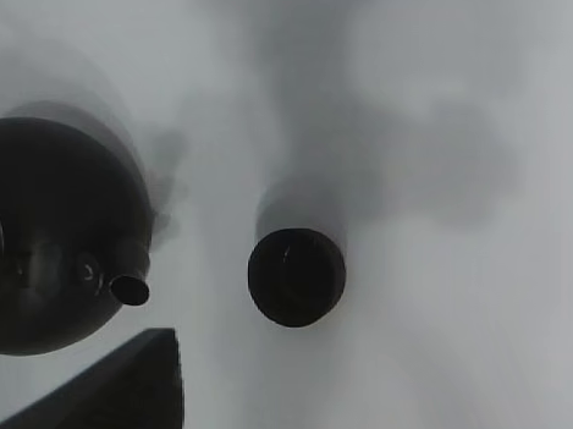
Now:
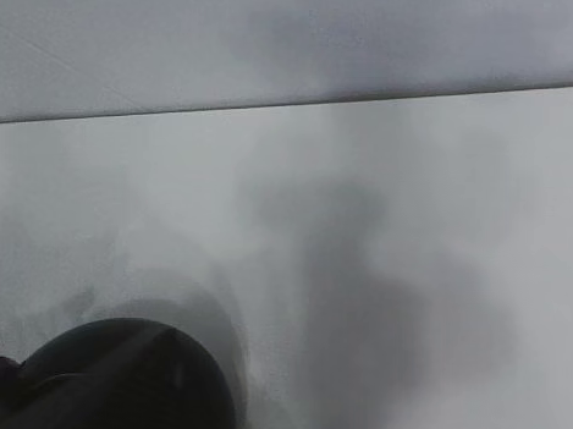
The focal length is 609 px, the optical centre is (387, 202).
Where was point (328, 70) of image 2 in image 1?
out of view
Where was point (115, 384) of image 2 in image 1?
on the gripper
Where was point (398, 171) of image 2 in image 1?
out of view
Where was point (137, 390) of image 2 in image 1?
on the gripper
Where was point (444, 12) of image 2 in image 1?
out of view
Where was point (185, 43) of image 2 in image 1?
out of view
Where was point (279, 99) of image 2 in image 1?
out of view
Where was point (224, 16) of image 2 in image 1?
out of view
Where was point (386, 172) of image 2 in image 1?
out of view
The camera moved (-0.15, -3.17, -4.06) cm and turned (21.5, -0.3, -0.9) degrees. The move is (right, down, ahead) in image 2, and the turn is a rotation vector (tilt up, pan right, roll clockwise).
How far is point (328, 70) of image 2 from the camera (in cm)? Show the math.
Same point in image 1: out of view, so can't triangulate
Depth ≈ 51.3 cm
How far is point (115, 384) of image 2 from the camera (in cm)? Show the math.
Same point in image 1: it moves with the camera, so can't triangulate
Depth ≈ 9.5 cm
